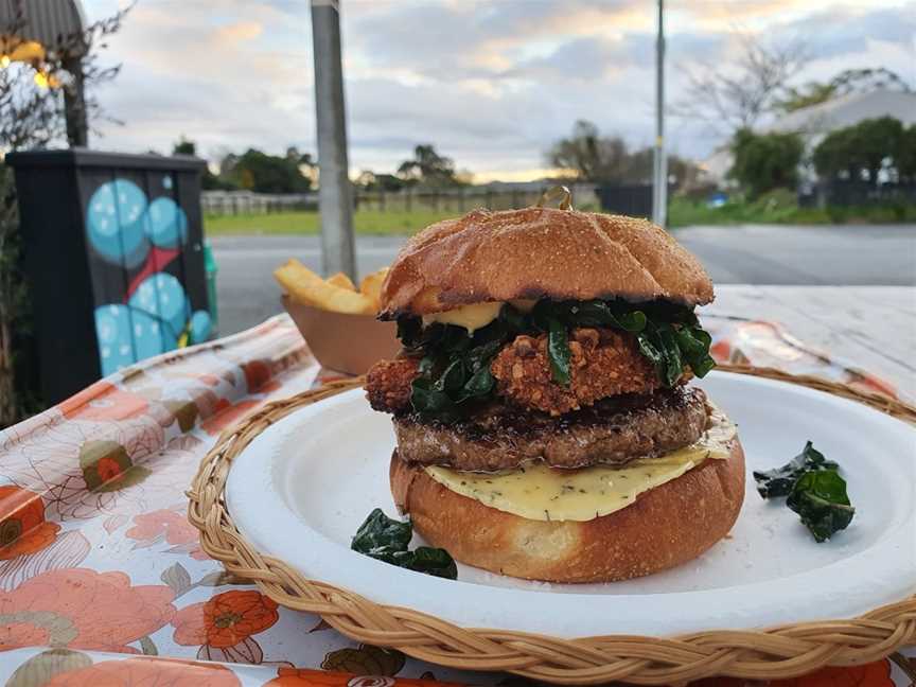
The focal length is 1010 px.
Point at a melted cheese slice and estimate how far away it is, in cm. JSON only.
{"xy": [582, 482], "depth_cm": 32.7}
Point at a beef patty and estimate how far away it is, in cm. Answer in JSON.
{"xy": [558, 434], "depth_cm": 32.9}
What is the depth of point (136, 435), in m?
0.391
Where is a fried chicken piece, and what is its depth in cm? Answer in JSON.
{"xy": [587, 370], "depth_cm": 32.8}
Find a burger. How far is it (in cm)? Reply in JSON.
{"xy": [553, 395], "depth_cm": 32.7}
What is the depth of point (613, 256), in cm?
33.3
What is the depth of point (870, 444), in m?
0.381
